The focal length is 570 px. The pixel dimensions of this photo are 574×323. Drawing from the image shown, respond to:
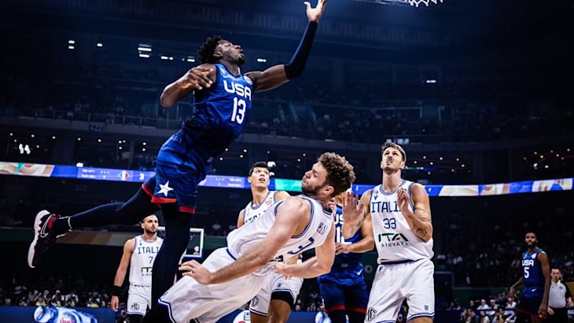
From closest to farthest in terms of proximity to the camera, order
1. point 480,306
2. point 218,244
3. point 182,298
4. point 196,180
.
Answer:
1. point 182,298
2. point 196,180
3. point 480,306
4. point 218,244

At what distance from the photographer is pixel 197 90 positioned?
16.6ft

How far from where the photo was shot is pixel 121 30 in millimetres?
34688

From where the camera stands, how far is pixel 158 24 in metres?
33.7

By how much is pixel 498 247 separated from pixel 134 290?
81.8 feet

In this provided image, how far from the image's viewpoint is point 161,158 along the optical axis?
493 cm

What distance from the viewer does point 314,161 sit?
1427 inches

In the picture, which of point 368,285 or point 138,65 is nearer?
point 368,285

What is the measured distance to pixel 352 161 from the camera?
3603 cm

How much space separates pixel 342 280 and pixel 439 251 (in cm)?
2848

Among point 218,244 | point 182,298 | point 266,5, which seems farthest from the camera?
point 266,5

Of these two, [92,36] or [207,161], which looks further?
[92,36]

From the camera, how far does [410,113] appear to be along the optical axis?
122ft

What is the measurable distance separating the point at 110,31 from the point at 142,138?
7.82 metres

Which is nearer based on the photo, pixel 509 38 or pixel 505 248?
pixel 505 248

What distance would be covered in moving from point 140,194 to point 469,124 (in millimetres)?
32304

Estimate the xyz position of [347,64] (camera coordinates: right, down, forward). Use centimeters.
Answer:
(424, -679, 4012)

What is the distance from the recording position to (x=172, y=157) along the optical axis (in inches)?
193

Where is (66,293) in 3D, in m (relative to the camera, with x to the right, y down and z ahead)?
(-10.53, 6.29, 27.17)

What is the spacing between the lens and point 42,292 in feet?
82.6

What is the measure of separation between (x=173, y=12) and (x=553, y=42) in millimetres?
23943

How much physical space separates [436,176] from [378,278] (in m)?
29.6

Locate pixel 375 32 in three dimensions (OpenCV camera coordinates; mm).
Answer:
(5643, -8201, 36312)
